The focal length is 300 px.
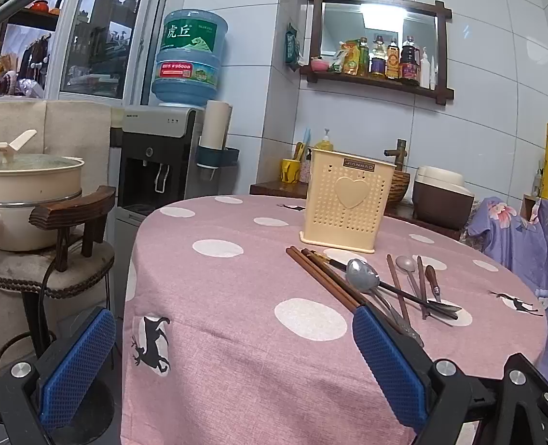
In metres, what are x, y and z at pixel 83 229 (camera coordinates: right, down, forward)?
(-0.418, 0.015, 0.556)

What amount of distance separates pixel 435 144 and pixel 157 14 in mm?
1425

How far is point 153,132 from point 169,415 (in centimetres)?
94.2

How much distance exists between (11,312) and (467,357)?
3.815 feet

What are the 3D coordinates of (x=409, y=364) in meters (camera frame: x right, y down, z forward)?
(0.041, 0.041, 0.074)

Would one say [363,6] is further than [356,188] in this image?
Yes

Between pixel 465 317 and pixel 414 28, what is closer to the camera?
pixel 465 317

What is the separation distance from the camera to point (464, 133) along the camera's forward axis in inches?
46.85

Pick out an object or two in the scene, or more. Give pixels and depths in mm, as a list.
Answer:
- chopsticks [322,278]: 352 mm

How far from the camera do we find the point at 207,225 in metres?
0.499

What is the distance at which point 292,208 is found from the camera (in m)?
0.769

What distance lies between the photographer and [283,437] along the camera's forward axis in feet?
0.543

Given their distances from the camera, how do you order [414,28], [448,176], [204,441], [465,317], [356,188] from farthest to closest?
1. [414,28]
2. [448,176]
3. [356,188]
4. [465,317]
5. [204,441]

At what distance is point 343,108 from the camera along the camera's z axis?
1375mm

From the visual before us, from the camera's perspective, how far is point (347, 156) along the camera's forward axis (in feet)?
1.489

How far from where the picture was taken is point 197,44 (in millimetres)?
911

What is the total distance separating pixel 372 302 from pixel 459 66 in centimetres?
144.5

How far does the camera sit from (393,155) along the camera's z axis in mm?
1234
